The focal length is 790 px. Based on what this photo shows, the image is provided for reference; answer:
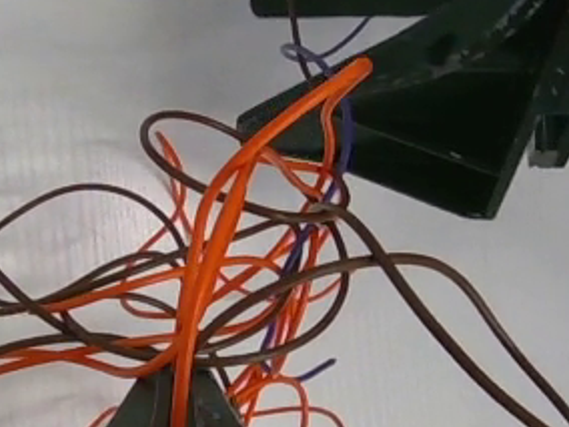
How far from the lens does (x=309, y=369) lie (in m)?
0.32

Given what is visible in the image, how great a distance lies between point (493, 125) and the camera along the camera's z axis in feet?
0.69

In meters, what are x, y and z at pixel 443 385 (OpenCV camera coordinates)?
(0.069, 0.077, 0.357)

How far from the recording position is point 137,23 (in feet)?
0.93

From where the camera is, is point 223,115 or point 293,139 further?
point 223,115

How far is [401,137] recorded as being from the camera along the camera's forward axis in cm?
22.3

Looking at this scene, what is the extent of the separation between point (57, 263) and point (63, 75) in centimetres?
6.5

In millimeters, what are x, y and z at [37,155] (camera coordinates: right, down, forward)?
(-86, -20, 263)

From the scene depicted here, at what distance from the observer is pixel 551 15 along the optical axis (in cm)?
17.4

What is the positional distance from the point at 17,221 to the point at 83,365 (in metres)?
0.06

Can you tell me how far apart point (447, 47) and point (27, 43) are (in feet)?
0.48

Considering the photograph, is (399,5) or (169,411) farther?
(399,5)

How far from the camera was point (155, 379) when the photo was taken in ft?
0.42

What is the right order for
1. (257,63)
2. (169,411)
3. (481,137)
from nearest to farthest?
(169,411) → (481,137) → (257,63)

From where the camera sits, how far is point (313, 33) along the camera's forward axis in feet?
1.05

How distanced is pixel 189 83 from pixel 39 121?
0.06 meters

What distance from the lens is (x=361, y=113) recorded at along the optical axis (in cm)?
22.0

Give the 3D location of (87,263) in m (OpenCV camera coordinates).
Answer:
(-0.071, 0.018, 0.270)

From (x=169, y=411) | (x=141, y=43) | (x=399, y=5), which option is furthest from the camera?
(x=141, y=43)

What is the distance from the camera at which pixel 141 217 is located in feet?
0.92

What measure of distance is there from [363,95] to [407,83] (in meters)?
0.01

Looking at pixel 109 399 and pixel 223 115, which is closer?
pixel 109 399

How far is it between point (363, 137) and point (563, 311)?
0.21 meters
